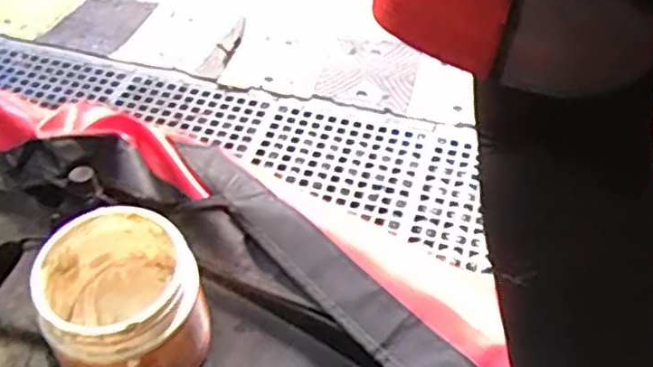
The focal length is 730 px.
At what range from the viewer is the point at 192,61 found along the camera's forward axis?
191.5cm

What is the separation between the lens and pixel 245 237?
539 mm

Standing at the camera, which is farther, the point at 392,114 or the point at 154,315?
the point at 392,114

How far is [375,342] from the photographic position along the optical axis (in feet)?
1.544

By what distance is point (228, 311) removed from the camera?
1.691ft

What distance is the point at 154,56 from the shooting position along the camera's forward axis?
1.942 meters

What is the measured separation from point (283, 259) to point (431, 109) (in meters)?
1.318

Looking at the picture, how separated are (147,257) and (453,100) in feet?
4.481

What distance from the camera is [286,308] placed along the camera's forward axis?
0.509 meters

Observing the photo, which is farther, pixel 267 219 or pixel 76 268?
pixel 267 219

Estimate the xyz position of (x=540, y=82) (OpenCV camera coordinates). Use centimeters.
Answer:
(8.9, -4.2, 30.3)

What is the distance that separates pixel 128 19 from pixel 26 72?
1.199 ft

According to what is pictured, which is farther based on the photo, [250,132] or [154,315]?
[250,132]

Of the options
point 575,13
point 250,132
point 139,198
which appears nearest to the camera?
point 575,13

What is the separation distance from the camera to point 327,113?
5.959 feet

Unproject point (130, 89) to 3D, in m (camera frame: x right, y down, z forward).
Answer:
(-0.496, -0.237, 1.845)

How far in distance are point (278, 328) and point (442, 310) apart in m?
0.116

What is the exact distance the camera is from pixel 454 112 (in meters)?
1.765

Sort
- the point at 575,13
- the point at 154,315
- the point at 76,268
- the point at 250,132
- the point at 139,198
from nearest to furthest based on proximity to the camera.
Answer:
the point at 575,13, the point at 154,315, the point at 76,268, the point at 139,198, the point at 250,132

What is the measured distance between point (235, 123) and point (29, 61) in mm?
598

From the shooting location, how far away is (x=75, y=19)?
201.4 centimetres

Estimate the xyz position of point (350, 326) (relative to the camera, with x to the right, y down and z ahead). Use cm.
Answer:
(1.6, 9.5, 47.9)

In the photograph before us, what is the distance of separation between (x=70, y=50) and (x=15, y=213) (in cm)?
151.0
